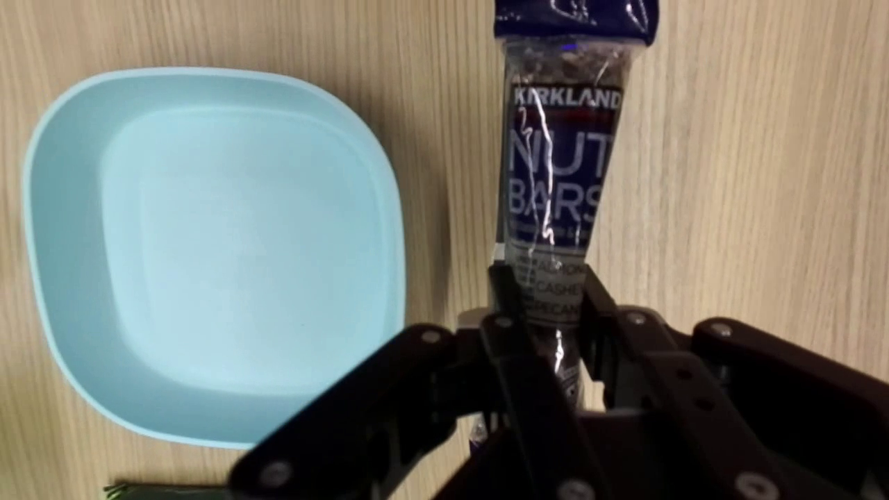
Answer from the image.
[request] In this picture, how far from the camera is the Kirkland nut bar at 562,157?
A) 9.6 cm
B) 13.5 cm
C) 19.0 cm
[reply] B) 13.5 cm
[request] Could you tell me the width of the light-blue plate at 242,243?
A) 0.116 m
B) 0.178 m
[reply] B) 0.178 m
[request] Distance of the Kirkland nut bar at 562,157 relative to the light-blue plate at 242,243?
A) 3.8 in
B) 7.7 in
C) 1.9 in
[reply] B) 7.7 in
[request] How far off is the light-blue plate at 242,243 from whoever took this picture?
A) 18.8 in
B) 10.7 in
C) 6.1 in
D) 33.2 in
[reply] B) 10.7 in
